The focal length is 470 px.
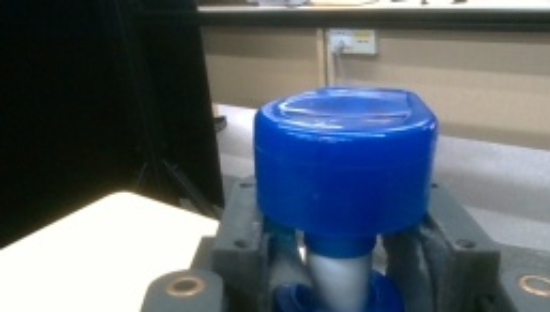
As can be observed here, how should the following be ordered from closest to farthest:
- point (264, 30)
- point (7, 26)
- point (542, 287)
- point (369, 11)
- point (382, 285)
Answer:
point (542, 287) < point (382, 285) < point (369, 11) < point (7, 26) < point (264, 30)

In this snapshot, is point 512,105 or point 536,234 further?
point 536,234

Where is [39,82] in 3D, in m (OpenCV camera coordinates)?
(-0.644, -0.201, 1.306)

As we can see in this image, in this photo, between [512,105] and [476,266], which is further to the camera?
[512,105]

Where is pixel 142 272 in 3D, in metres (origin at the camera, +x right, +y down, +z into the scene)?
(-0.142, 0.126, 0.501)

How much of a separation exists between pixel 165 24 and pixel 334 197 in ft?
4.524

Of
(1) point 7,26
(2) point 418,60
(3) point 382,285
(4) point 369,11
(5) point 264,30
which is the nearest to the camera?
(3) point 382,285

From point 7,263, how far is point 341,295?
0.569 metres

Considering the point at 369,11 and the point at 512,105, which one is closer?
the point at 369,11

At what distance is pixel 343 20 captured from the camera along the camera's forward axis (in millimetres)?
1075

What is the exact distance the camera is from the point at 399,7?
0.979 m

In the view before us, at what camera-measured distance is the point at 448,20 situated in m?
0.925

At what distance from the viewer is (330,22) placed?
3.574 ft

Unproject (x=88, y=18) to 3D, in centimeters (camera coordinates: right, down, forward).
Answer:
(-53.4, -39.6, 137.4)

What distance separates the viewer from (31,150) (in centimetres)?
131.9

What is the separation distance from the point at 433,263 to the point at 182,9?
1.345 meters

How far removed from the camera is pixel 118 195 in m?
0.672

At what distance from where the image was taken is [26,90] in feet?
4.213

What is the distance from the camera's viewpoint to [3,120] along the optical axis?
4.103 feet

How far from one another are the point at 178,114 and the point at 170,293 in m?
1.454

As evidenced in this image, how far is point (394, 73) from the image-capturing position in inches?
57.33

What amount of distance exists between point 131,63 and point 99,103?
164 millimetres

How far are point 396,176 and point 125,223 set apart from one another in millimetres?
569
